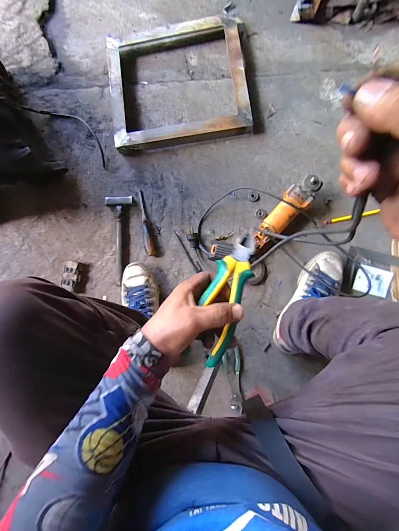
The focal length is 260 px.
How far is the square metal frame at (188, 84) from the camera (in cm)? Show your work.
Edge pixels: (109, 92), (246, 70)
Actual size parallel to the image plane ~ 40.5 cm
Size in the image = sqrt((246 - 109)**2 + (92 - 70)**2) = 139 px
Distance = focal length * actual size / size in the image = 260 * 40.5 / 139 = 75.8 cm
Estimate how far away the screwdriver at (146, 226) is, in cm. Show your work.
Edge pixels: (138, 189), (154, 256)
Actual size parallel to the image plane ~ 19.9 cm
Size in the image = sqrt((154 - 138)**2 + (256 - 189)**2) = 69 px
Distance = focal length * actual size / size in the image = 260 * 19.9 / 69 = 75.0 cm
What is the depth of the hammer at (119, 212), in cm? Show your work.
Edge pixels: (117, 196), (119, 285)
Actual size parallel to the image plane ~ 25.6 cm
Size in the image = sqrt((119 - 117)**2 + (285 - 196)**2) = 89 px
Distance = focal length * actual size / size in the image = 260 * 25.6 / 89 = 74.8 cm
